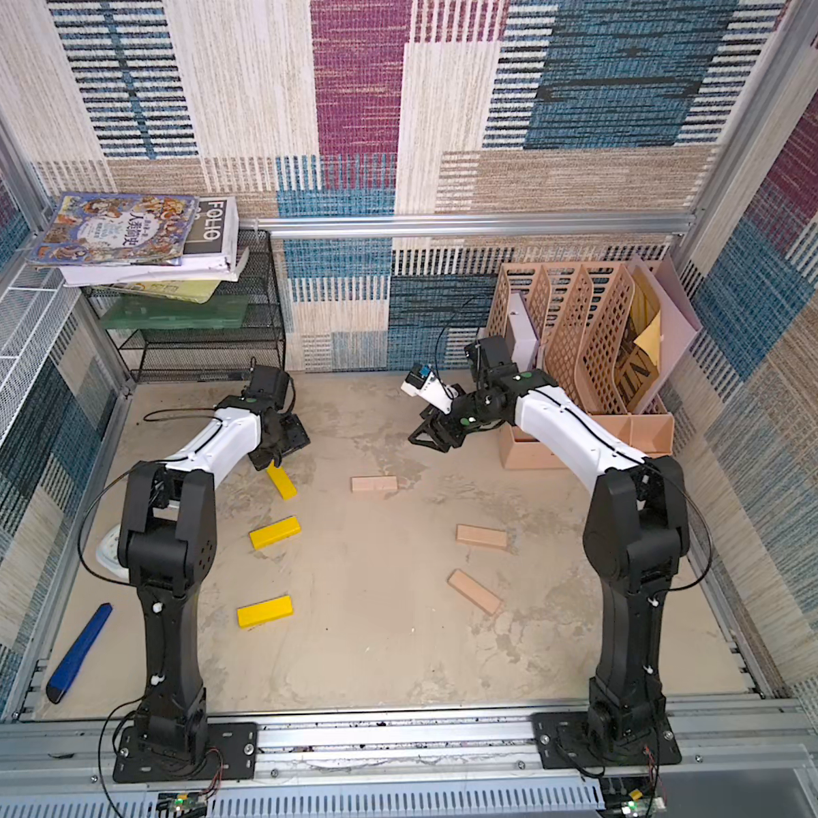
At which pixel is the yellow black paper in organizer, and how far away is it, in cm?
(637, 363), 100.8 cm
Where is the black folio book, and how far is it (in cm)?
(212, 253), 81.5 cm
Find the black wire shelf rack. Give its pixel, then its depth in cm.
(159, 331), 116.2 cm
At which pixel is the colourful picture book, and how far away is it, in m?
(92, 229), 0.828 m
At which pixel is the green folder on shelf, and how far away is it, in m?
(120, 311), 1.014 m
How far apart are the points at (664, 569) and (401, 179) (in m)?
0.73
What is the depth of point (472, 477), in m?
1.05
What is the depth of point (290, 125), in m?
0.83
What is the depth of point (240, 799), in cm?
72.0
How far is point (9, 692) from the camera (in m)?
0.85
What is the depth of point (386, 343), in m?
1.21
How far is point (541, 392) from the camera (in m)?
0.69
